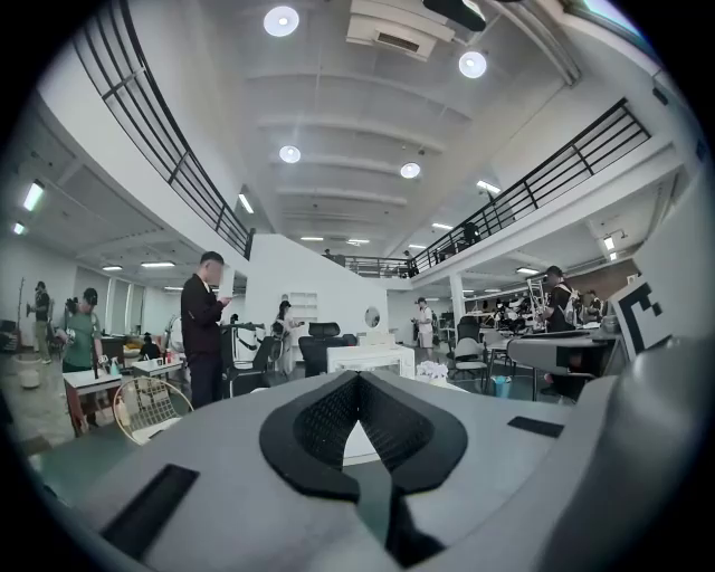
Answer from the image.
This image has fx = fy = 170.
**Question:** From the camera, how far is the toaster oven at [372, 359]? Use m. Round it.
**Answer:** 0.8 metres.

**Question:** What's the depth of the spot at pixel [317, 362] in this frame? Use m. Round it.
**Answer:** 1.6 metres.

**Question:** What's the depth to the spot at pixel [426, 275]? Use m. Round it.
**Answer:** 5.9 metres.

